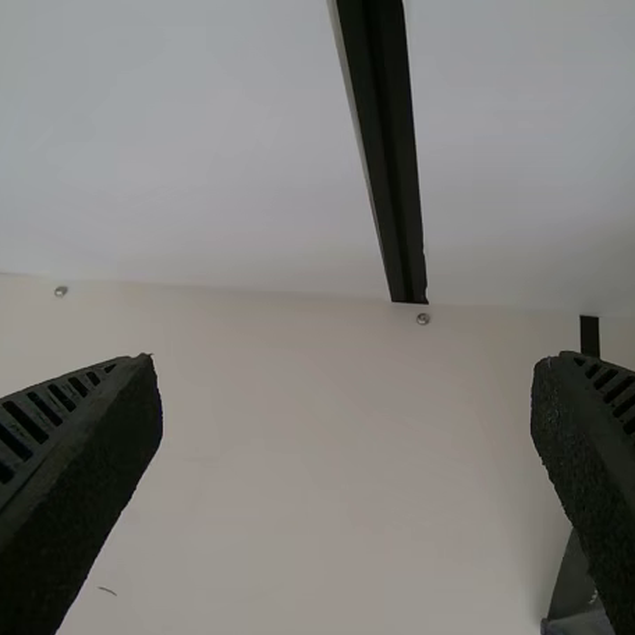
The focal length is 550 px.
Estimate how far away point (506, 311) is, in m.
0.569
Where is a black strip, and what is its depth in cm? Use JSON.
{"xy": [373, 24], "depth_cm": 31.4}
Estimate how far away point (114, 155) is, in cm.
45.1
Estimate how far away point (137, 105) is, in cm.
39.9
